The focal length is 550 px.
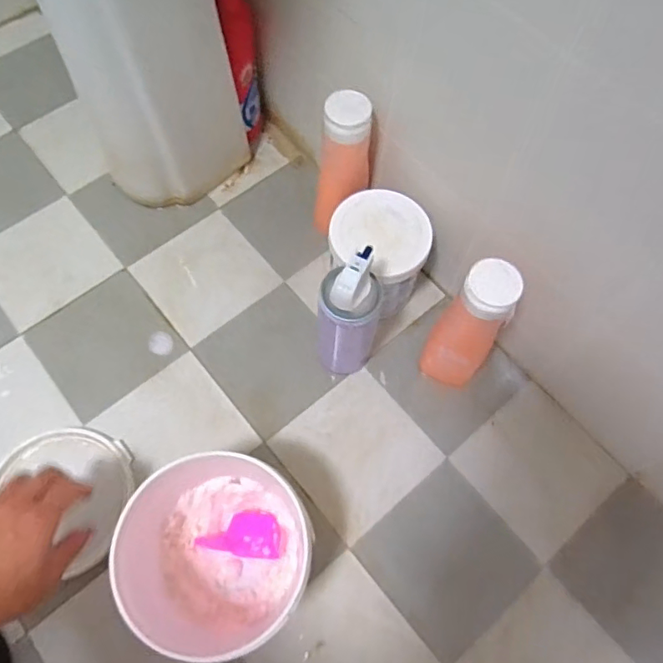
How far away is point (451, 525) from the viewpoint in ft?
2.05

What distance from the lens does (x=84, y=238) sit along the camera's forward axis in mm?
748

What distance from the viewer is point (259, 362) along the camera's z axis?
701mm

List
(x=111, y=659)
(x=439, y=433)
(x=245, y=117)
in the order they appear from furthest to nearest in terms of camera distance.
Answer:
(x=245, y=117), (x=439, y=433), (x=111, y=659)

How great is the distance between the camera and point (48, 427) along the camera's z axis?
0.65m

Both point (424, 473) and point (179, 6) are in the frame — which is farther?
point (424, 473)

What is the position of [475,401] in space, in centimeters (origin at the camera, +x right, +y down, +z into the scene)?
(17.8, 8.6, 68.1)

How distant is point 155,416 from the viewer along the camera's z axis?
2.191 feet

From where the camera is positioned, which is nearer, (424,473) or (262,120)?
(424,473)

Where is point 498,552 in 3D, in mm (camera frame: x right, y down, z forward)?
(185, 245, 613)

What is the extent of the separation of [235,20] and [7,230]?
412 mm

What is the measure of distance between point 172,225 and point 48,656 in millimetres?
526

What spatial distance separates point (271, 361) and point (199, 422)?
0.12 meters

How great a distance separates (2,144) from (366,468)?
703 millimetres

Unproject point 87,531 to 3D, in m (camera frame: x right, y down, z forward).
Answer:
(-0.226, 0.185, 0.510)

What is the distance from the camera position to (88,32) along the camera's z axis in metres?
0.56

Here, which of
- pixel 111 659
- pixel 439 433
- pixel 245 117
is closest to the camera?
pixel 111 659

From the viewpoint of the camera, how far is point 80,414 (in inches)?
25.74

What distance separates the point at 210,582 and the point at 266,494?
10.8 centimetres

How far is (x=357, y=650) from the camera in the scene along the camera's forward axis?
0.56m

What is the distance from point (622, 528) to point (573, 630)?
0.13 m

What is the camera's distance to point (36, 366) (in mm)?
682

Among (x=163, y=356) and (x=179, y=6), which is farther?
(x=163, y=356)
